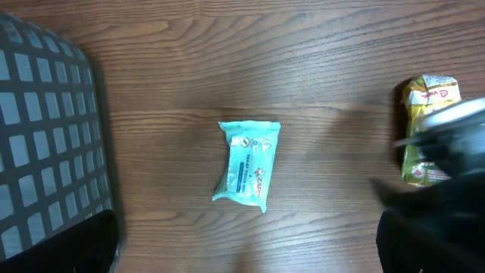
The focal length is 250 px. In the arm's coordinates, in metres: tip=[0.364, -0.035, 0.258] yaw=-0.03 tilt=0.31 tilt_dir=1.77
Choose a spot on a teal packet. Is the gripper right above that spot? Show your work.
Teal packet: pixel (251, 136)
Going straight down, the gripper lands at: (256, 133)
Offset right in the image ≈ -0.006 m
Offset up in the image ≈ -0.004 m
Image right, in the arm's axes = (cos(yaw), sin(yaw)) = (cos(-0.03), sin(-0.03)) = (1.000, -0.030)
Image up, in the arm's axes = (-sin(yaw), cos(yaw)) = (0.030, 1.000)
Move = offset right * image right + offset up * image up = -0.006 * (1.000, -0.030) + (-0.004) * (0.030, 1.000) = (-0.006, -0.004) m
Goal = tip + move = (0.364, -0.035) + (-0.006, -0.004) = (0.358, -0.039) m
Distance to move = sqrt((-0.006)^2 + (-0.004)^2) = 0.007 m
Lined up (within 0.02 m)? 0.007 < 0.02, so yes
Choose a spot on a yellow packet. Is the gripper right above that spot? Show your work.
Yellow packet: pixel (432, 91)
Going straight down, the gripper lands at: (256, 133)
Offset right in the image ≈ 0.215 m
Offset up in the image ≈ 0.058 m
Image right, in the arm's axes = (cos(yaw), sin(yaw)) = (cos(-0.03), sin(-0.03)) = (1.000, -0.030)
Image up, in the arm's axes = (-sin(yaw), cos(yaw)) = (0.030, 1.000)
Move = offset right * image right + offset up * image up = 0.215 * (1.000, -0.030) + 0.058 * (0.030, 1.000) = (0.217, 0.052) m
Goal = tip + move = (0.364, -0.035) + (0.217, 0.052) = (0.581, 0.017) m
Distance to move = sqrt(0.217^2 + 0.052^2) = 0.223 m
Lined up (within 0.02 m)? 0.223 >= 0.02, so no
